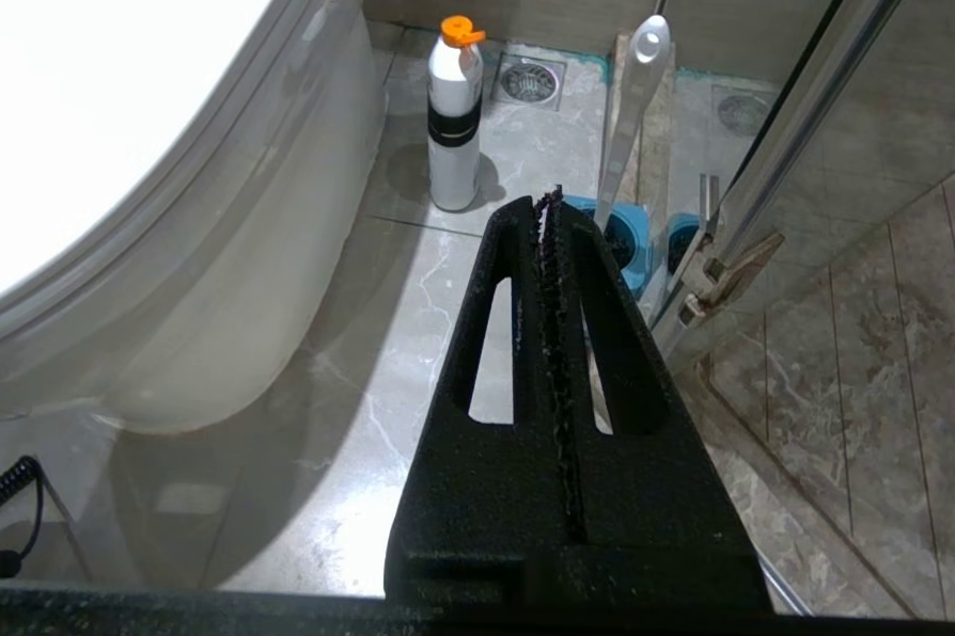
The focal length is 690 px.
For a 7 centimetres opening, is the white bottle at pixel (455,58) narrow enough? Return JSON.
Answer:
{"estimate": true}
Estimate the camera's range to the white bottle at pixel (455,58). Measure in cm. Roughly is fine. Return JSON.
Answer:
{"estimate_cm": 63}
